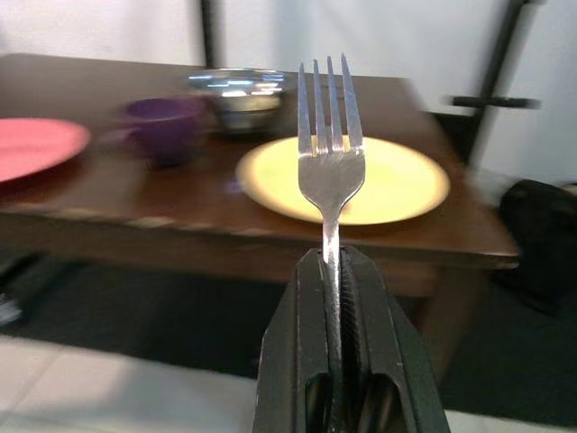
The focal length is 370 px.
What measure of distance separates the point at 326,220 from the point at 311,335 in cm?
5.0

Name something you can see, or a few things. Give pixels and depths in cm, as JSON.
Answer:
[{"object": "silver fork", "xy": [331, 157], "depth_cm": 12.8}]

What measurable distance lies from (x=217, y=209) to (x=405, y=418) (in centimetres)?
32.8

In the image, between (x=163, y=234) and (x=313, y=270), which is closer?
(x=313, y=270)

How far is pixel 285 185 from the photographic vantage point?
1.347 feet

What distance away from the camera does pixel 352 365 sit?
7.3 centimetres

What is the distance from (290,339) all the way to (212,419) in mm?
931

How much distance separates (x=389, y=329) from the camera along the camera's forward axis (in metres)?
0.07

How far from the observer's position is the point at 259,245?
34.4 cm

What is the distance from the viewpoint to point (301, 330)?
0.07 m

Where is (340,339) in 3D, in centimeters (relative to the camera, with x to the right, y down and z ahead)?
(1.1, 2.7, 7.7)

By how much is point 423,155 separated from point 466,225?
0.553 ft

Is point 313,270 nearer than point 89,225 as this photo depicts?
Yes

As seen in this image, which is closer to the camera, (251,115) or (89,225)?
(89,225)

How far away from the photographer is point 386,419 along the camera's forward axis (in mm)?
64

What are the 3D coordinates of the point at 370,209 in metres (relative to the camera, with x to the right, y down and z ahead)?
(0.083, -0.001, 0.376)

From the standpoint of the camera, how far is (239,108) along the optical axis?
1.619ft

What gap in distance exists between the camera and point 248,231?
343 millimetres
